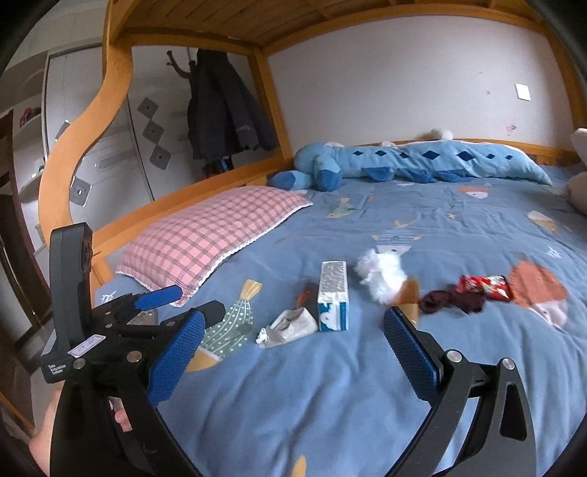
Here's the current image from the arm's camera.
**Taking depth into account, what's the distance between the red snack packet @ (484, 286) and the long blue plush @ (403, 161)? Measure in millimeters. Answer in a sentence.**
They're about 843 millimeters apart.

**Which is nearer to the camera, would you say: the blue bedspread @ (330, 385) or the dark red crumpled wrapper @ (451, 302)? Answer in a sentence.**
The blue bedspread is closest.

**Next: the crumpled grey-white wrapper @ (289, 326) or the long blue plush @ (403, 161), which is closer to the camera? Tell me briefly.**
The crumpled grey-white wrapper, it seems.

**What's the distance to the white tissue wad @ (383, 275) from the camera position? Measure in millimeters. Tell me briefly.**
Somewhere near 321 millimeters.

**Would the crumpled grey-white wrapper @ (289, 326) go between two walls 100 millimeters apart? Write 1 for yes and 0 for no.**
1

